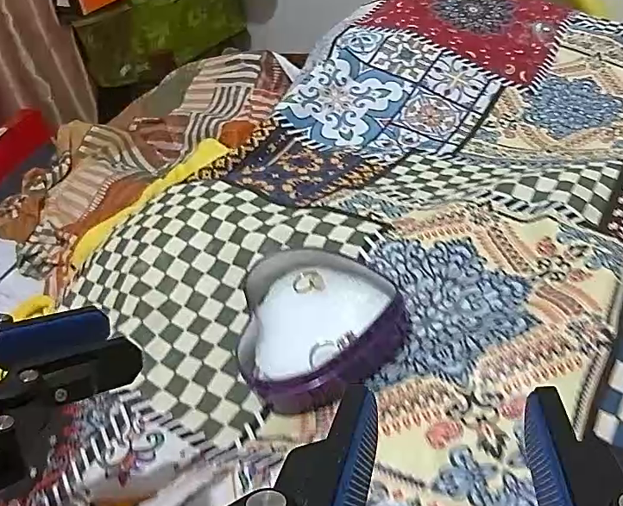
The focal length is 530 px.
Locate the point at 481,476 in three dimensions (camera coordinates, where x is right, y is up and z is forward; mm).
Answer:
(73, -102, 218)

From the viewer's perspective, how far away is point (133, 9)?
4.651 ft

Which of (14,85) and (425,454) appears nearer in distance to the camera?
(425,454)

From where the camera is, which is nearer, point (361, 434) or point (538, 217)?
point (361, 434)

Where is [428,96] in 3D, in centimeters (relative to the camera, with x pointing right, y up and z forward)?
(12.6, 17.8, 57.2)

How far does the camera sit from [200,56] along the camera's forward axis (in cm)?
167.6

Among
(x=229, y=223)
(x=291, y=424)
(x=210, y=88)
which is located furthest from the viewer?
(x=210, y=88)

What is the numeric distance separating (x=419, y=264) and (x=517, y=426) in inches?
5.44

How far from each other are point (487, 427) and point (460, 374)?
34mm

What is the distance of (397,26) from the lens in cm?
62.8

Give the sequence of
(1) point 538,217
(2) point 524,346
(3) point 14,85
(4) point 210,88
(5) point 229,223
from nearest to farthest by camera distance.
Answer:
(2) point 524,346, (1) point 538,217, (5) point 229,223, (4) point 210,88, (3) point 14,85

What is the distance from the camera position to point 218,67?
1.161 meters

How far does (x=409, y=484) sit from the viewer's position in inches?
8.70

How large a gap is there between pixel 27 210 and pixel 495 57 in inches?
33.51

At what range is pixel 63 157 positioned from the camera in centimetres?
104.6

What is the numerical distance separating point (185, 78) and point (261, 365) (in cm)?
105.6

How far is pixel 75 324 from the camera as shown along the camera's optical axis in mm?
204

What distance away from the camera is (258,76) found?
42.58 inches

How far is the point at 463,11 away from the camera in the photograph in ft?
2.145

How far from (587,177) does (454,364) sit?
21.6 cm

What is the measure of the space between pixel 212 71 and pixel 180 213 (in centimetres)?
83.1

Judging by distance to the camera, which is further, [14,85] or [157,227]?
[14,85]

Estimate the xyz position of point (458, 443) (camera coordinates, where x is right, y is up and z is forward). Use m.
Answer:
(0.066, -0.089, 0.230)
